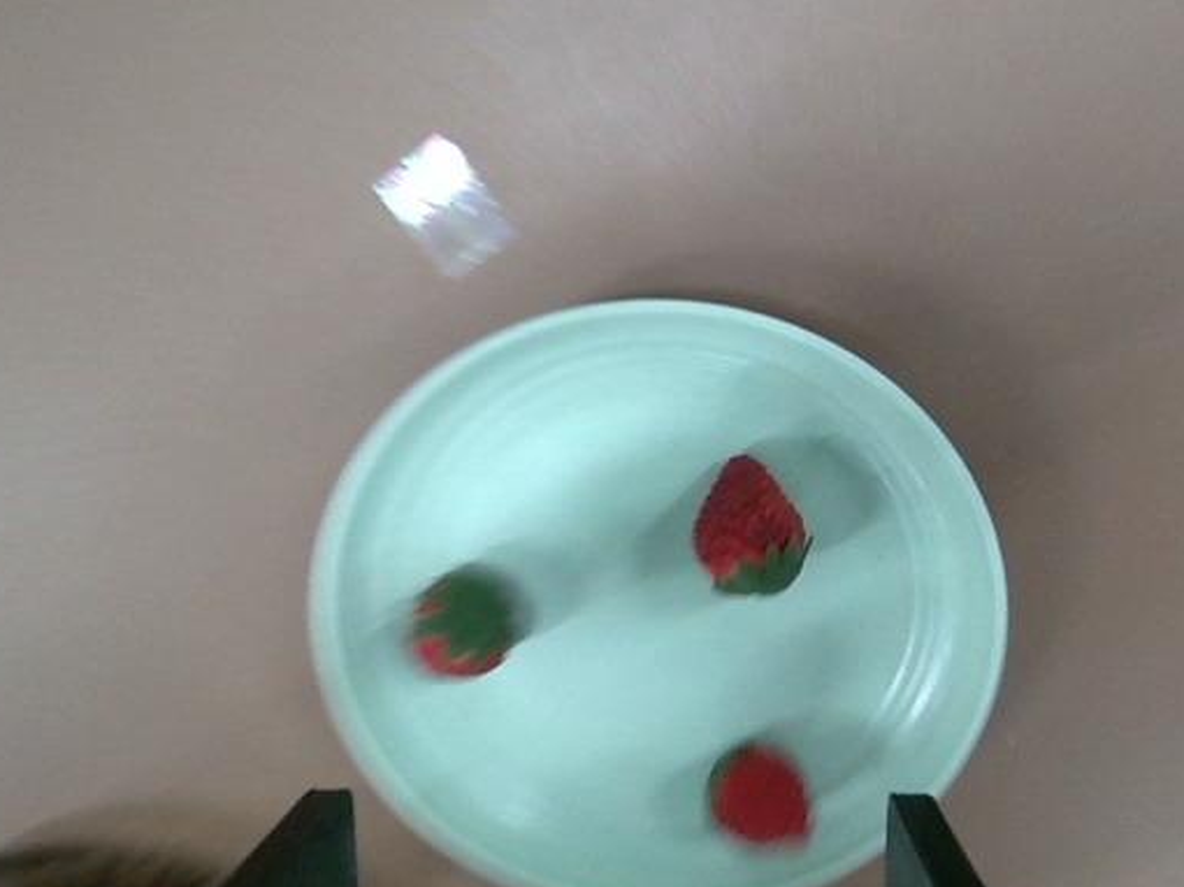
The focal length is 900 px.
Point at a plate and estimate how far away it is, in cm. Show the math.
Pixel: (660, 600)
Endpoints: (309, 609), (1006, 609)
Apparent size = 1006 - 309 = 697 px
Actual size ≈ 19.8 cm
Distance = focal length * actual size / apparent size = 900 * 19.8 / 697 = 25.6 cm
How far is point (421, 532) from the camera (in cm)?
26.2
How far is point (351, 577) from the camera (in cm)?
25.3
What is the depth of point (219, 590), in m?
0.285
